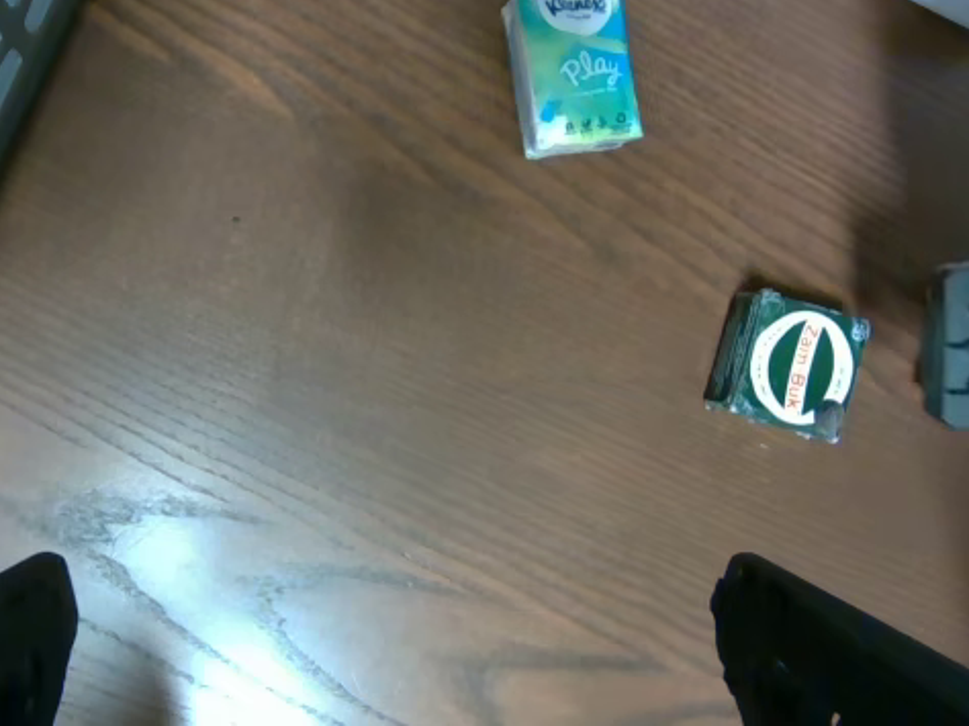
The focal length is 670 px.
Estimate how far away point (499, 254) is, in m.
0.330
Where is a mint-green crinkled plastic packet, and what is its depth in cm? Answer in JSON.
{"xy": [577, 103], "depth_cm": 30.0}
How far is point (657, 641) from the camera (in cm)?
34.6
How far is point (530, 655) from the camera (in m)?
0.338
